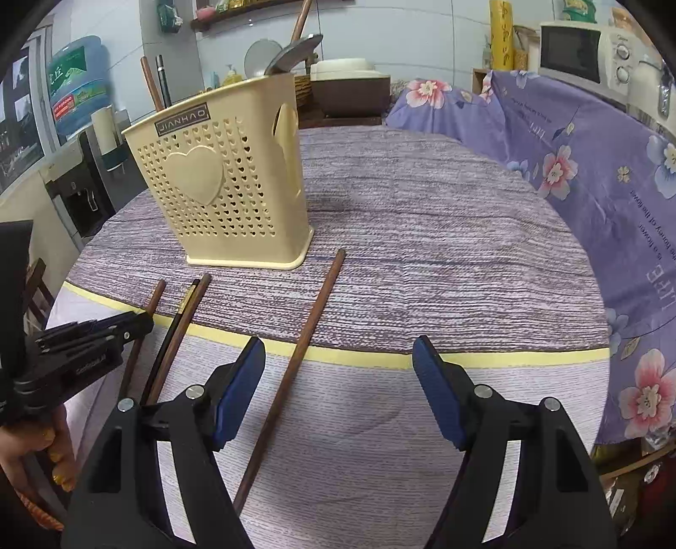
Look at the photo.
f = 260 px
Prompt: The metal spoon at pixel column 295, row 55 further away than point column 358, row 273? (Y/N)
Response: N

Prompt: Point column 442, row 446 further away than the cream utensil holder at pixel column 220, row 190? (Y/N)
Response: N

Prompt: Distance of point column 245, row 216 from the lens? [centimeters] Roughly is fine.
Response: 19

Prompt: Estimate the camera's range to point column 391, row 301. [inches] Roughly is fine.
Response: 7

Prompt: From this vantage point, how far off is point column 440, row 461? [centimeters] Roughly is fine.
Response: 10

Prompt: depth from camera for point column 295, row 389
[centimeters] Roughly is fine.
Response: 15

